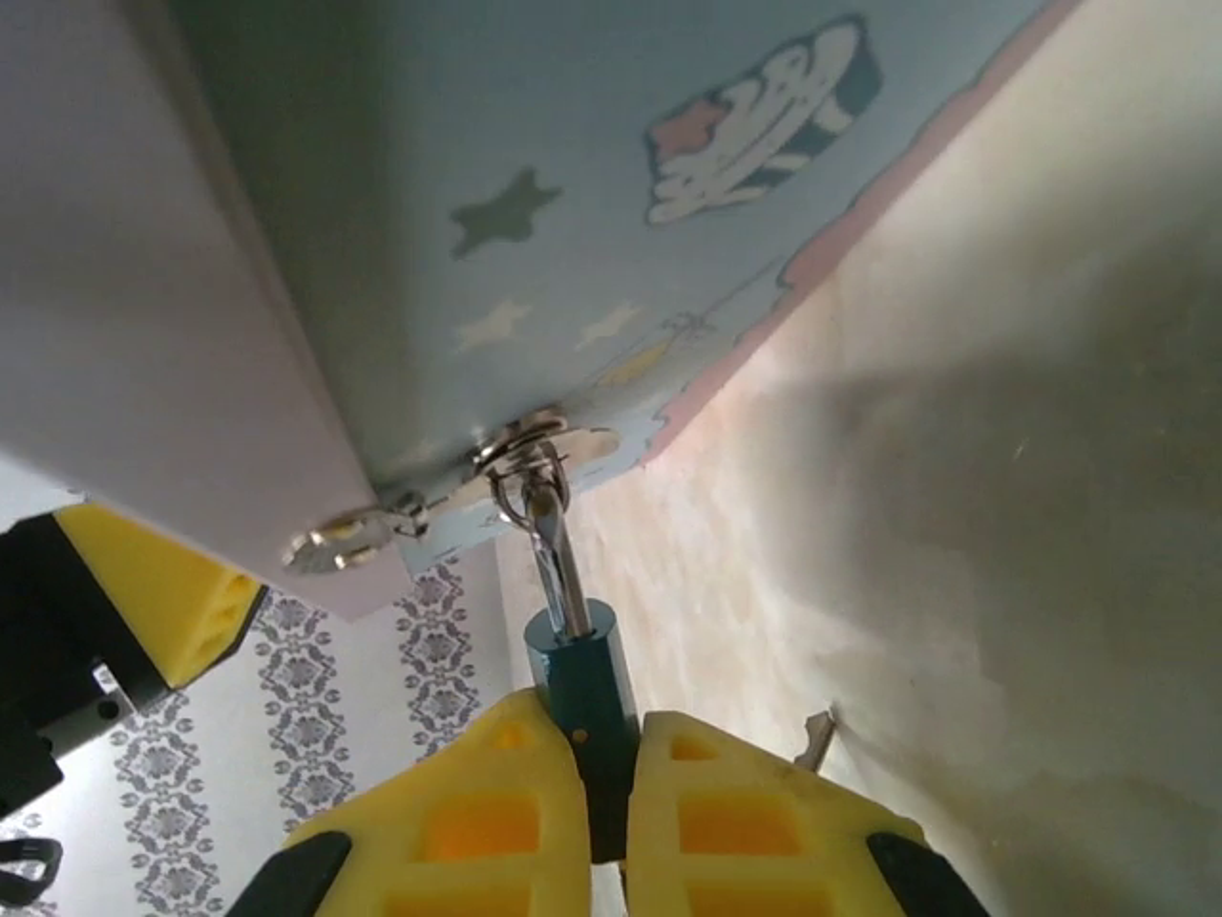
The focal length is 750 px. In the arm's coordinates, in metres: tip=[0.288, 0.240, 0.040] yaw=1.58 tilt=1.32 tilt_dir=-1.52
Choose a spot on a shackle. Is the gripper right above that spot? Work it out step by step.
Shackle: at (550, 547)
Spot straight below the gripper: (850, 700)
Offset right in the picture ≈ -0.005 m
Offset up in the picture ≈ 0.028 m
Picture right, in the arm's axes = (cos(yaw), sin(yaw)) = (cos(1.58), sin(1.58)) = (-0.009, 1.000)
Picture up, in the arm's axes = (-sin(yaw), cos(yaw)) = (-1.000, -0.009)
Move = offset right × picture right + offset up × picture up = -0.005 × (-0.009, 1.000) + 0.028 × (-1.000, -0.009) = (-0.028, -0.005) m
Goal = tip + move = (0.288, 0.240) + (-0.028, -0.005) = (0.260, 0.235) m
Length of the move = √((-0.028)² + (-0.005)²) = 0.028 m
Lined up (within 0.02 m)? 0.028 ≥ 0.02, so no
